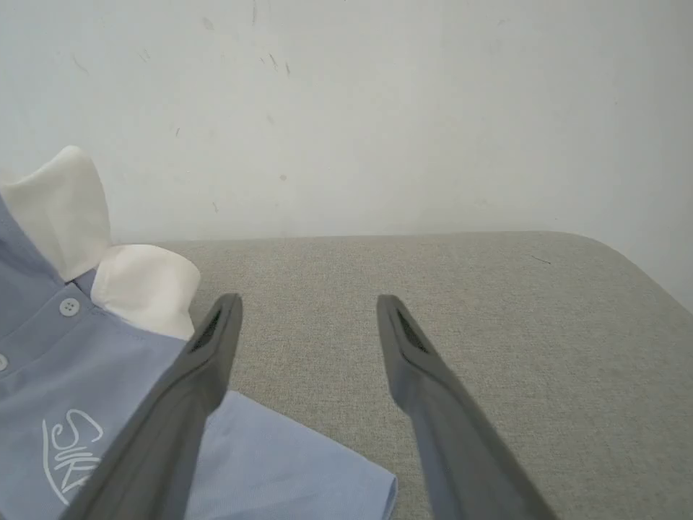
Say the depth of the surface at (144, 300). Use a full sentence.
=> In camera coordinates, the surface at (144, 300) has a depth of 254 mm.
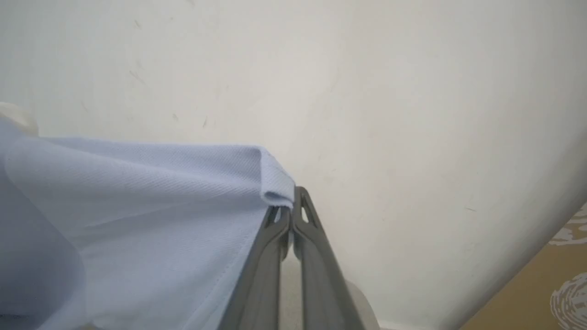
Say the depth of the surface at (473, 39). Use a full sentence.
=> In camera coordinates, the surface at (473, 39) has a depth of 402 mm.
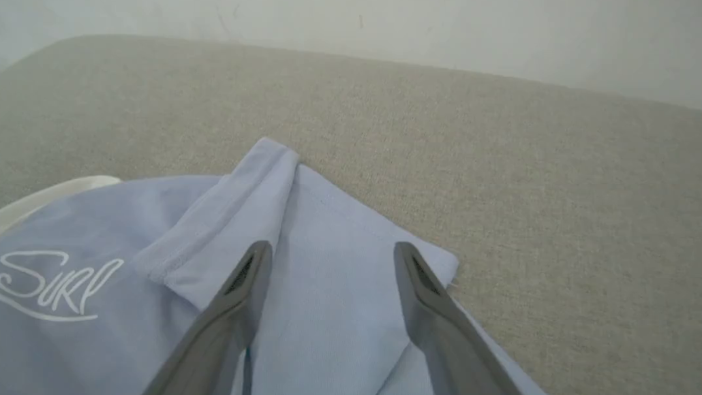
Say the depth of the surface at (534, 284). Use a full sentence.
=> In camera coordinates, the surface at (534, 284) has a depth of 202 mm.
